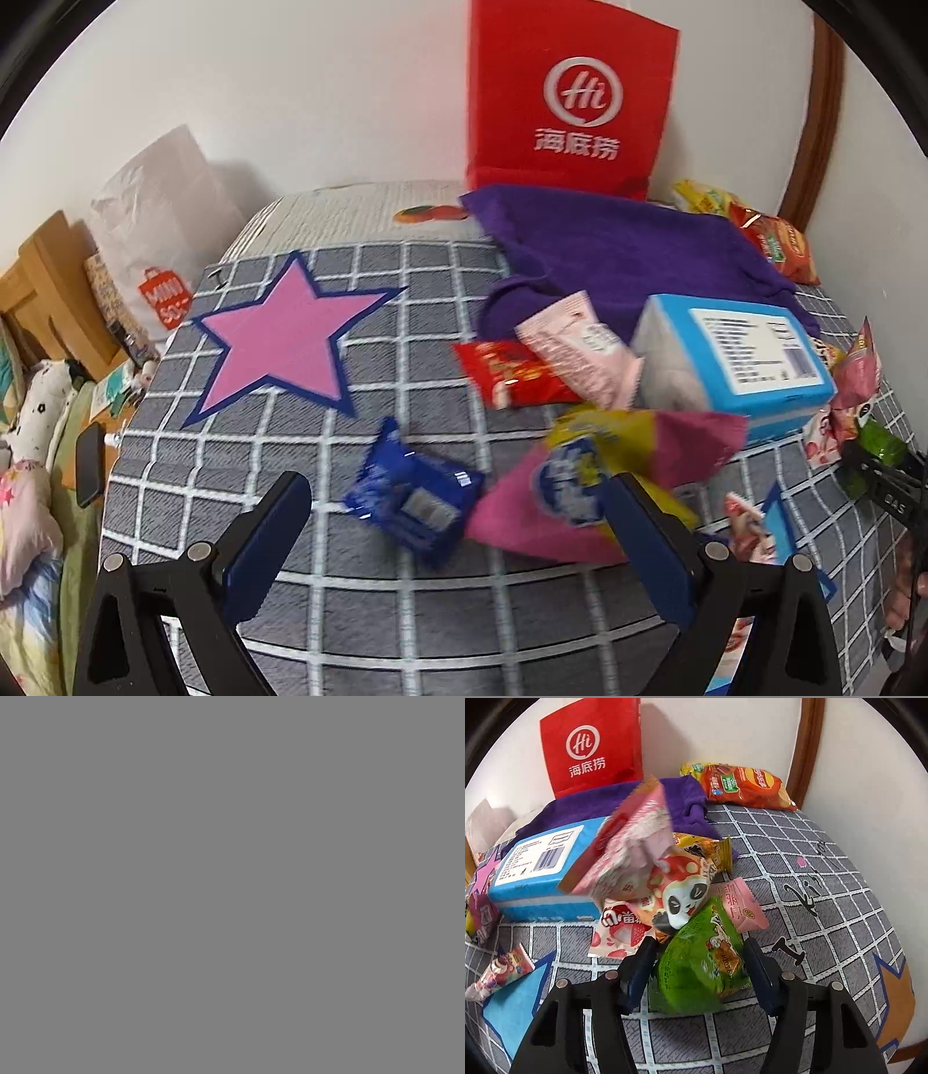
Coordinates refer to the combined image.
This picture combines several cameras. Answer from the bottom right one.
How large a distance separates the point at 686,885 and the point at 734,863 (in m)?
0.106

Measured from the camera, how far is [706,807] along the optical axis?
0.222m

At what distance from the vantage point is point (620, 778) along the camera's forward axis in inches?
11.75

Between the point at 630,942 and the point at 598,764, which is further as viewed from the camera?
the point at 598,764

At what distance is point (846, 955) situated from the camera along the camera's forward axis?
0.125 m

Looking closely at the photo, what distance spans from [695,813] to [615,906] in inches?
5.74

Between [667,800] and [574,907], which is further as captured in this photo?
[667,800]

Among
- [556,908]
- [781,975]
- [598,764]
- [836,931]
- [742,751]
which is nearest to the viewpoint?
[781,975]

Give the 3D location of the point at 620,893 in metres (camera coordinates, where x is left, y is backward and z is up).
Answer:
(0.049, -0.101, 0.001)

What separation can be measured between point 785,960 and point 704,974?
0.266 feet

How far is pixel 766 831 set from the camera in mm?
250

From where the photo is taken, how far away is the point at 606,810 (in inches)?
10.46

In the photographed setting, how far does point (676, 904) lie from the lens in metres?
0.102

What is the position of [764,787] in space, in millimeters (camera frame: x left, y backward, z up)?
(-125, -285, 208)

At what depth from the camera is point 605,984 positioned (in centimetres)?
6.4

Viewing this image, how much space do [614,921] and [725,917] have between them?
83 mm

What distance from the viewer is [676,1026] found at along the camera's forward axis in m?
0.091

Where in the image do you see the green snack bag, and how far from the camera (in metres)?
(696, 967), 0.083 metres
